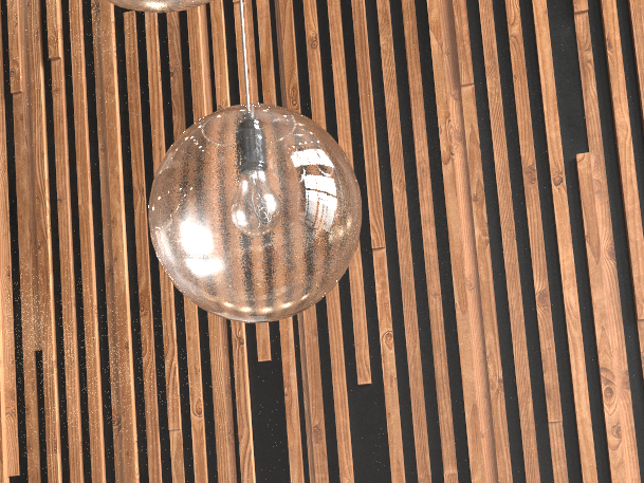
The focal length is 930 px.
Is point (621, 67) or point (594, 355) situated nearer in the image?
point (594, 355)

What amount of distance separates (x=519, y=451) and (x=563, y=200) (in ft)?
2.71

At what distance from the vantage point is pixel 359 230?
1047 millimetres

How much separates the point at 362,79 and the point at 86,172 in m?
1.05

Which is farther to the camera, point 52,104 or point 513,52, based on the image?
point 52,104

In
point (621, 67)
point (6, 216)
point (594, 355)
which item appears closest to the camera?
point (594, 355)

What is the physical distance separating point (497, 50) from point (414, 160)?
45 centimetres

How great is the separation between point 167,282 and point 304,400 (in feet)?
2.15

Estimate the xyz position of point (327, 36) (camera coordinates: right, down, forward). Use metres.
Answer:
(0.01, -0.71, 3.50)

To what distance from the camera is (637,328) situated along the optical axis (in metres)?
3.03

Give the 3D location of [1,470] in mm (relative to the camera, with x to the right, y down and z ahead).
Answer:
(-1160, 813, 3196)

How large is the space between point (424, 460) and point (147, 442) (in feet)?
3.17

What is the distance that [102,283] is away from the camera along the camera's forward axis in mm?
3380

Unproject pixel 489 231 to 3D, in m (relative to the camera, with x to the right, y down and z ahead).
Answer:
(0.55, -0.02, 3.20)

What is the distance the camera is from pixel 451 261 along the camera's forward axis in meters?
3.19

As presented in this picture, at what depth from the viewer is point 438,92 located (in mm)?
3334

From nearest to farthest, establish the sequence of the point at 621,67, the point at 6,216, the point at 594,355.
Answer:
the point at 594,355, the point at 621,67, the point at 6,216

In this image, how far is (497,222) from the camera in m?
3.20

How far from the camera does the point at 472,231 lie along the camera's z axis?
3196 millimetres

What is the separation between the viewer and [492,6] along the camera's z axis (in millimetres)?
3405

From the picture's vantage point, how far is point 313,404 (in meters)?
3.11

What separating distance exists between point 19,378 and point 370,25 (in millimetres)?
1778

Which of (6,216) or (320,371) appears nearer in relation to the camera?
(320,371)
